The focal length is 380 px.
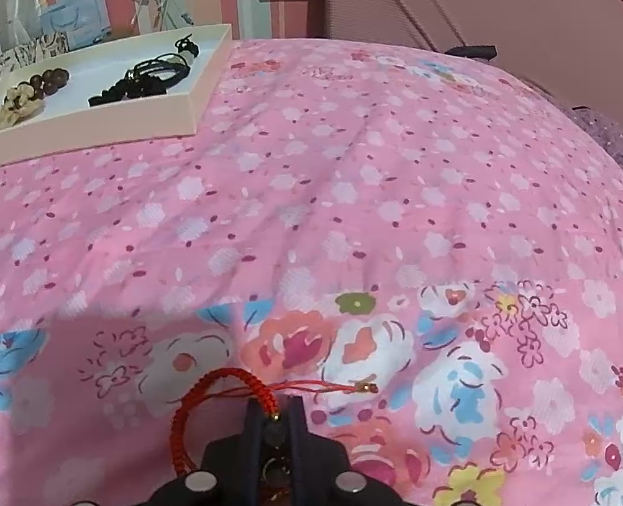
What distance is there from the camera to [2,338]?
133 millimetres

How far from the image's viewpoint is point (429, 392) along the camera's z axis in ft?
0.426

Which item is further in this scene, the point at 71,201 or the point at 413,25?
the point at 413,25

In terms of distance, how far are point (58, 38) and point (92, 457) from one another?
869 mm

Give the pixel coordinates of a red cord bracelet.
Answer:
[202,398]

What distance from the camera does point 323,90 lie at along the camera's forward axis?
303 millimetres

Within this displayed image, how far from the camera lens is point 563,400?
127mm

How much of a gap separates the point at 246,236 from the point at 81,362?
0.314ft

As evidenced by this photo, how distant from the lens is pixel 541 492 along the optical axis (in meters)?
0.101

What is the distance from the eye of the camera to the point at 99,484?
96 millimetres

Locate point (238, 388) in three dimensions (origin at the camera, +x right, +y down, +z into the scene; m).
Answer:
(-0.025, 0.047, 0.127)

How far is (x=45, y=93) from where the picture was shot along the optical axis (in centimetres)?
35.6

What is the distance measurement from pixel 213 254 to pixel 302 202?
5.6 cm

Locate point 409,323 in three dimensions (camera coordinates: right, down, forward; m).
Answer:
(0.040, 0.028, 0.151)

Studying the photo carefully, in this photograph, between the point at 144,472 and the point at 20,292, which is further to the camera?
the point at 20,292

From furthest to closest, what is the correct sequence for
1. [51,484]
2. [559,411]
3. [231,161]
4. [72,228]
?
[231,161]
[72,228]
[559,411]
[51,484]

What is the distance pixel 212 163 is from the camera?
0.226 metres

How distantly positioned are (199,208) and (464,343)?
146mm
